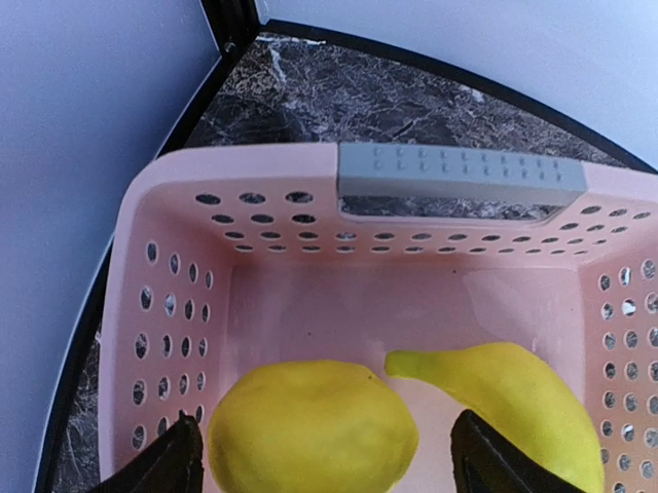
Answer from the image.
Laterally, the green-yellow fruit @ <302, 426> lies away from the gripper tips by 7 mm to the left.
Laterally, the basket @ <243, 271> lies away from the gripper tips by 41 mm to the left.
In the tool frame, the up-or-down offset from the tool line to the green-yellow fruit @ <302, 426> is 2 mm up.
The TCP, moving up or down in the tool frame to center on the basket, needs to go 8 mm up.
The remaining forward travel before the fingers are even with the basket is 88 mm.
